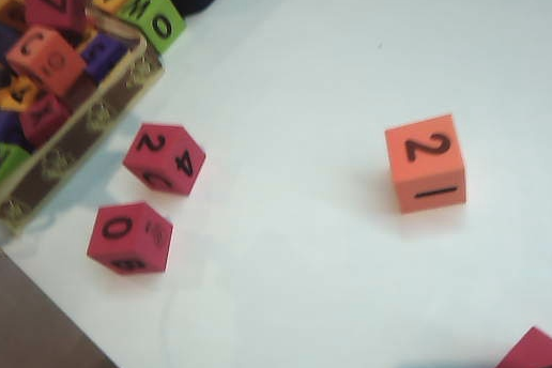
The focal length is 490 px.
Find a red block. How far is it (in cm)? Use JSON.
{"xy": [165, 157], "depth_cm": 45.4}
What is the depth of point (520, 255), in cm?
35.3
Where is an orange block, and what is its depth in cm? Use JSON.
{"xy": [427, 163], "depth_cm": 35.5}
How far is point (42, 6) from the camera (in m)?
0.542
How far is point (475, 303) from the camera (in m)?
0.350
